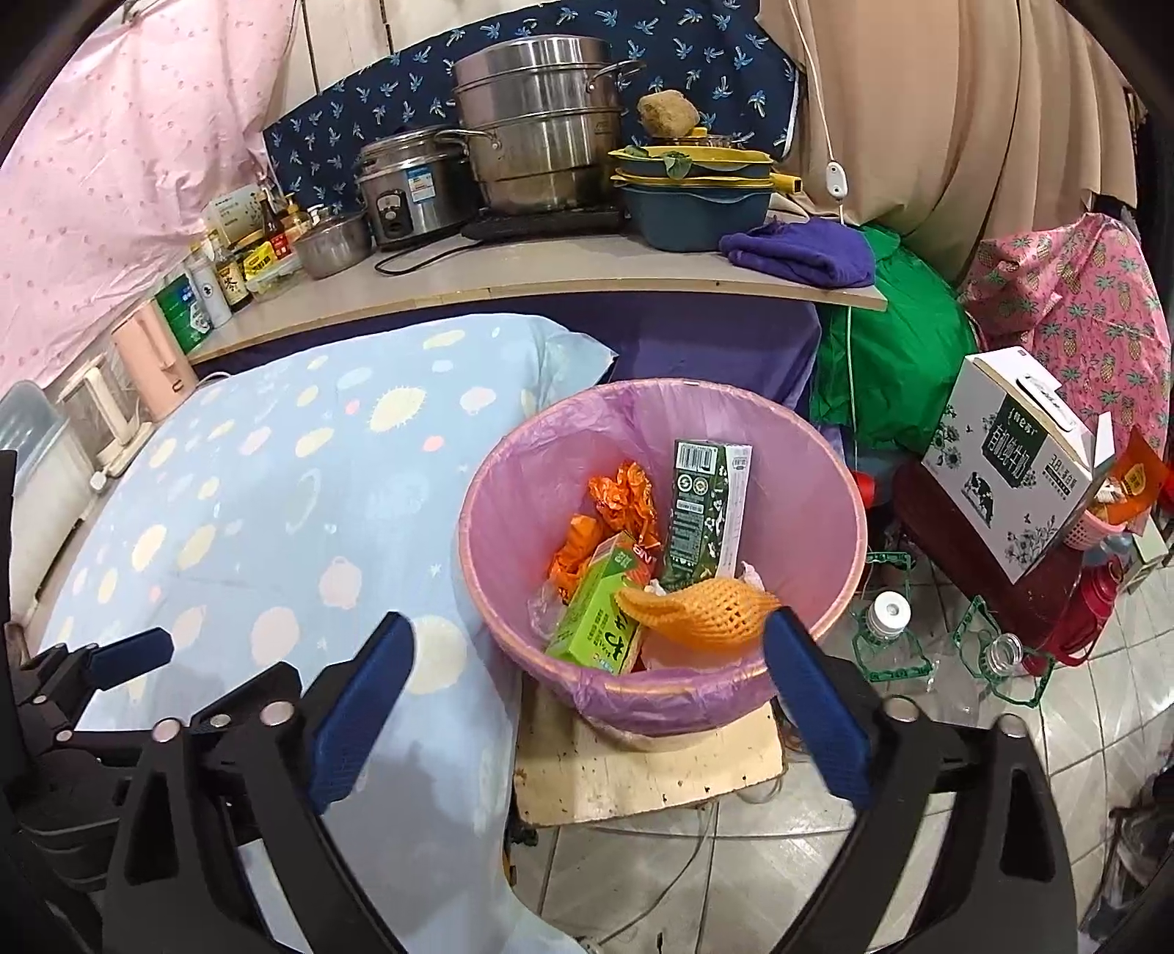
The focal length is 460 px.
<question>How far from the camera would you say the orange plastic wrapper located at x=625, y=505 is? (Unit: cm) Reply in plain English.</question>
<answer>Seen from the camera, the orange plastic wrapper located at x=625, y=505 lies at a depth of 38.0 centimeters.</answer>
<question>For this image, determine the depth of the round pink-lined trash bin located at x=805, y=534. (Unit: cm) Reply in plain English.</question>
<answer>The estimated depth of the round pink-lined trash bin located at x=805, y=534 from the camera is 29.5 centimeters.</answer>
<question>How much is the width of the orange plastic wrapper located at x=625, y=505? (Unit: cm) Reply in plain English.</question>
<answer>The orange plastic wrapper located at x=625, y=505 is approximately 4.6 centimeters in width.</answer>
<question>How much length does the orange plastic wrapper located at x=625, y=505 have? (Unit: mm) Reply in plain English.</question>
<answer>A ruler laid along the orange plastic wrapper located at x=625, y=505 would read about 66 millimeters.</answer>
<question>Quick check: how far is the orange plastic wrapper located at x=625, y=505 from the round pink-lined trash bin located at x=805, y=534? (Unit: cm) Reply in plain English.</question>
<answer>Measured in 3D, the distance from the orange plastic wrapper located at x=625, y=505 to the round pink-lined trash bin located at x=805, y=534 is 15.0 centimeters.</answer>
